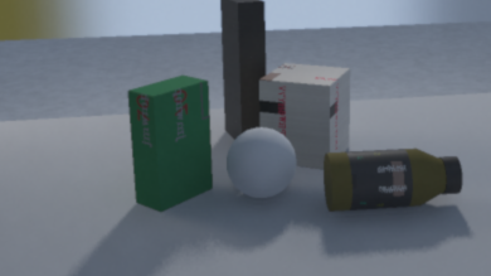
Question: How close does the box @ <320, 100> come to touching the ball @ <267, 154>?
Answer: 1.5in

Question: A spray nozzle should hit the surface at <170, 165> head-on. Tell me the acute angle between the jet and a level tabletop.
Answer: 0 deg

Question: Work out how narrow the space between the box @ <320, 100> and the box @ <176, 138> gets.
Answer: 2.8in

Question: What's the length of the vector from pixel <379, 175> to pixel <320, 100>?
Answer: 4.3in

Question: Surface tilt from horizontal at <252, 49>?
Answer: 90 deg

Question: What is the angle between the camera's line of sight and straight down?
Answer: 70 deg

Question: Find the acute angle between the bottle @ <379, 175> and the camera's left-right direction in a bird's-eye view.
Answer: 3 deg

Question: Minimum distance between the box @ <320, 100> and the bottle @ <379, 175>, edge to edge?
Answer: 2.2in

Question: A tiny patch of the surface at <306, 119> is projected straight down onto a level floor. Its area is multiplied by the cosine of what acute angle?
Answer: 90 deg

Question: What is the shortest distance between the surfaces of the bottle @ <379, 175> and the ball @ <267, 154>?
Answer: 0.9in

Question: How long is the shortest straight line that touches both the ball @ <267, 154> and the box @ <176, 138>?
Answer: 0.6in

